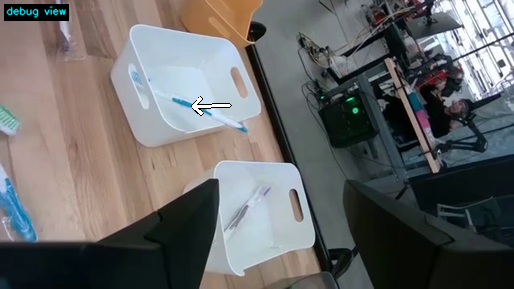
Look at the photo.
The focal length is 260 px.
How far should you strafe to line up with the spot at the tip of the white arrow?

10.4 centimeters to the left

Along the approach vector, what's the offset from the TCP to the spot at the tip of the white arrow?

about 28.6 centimeters

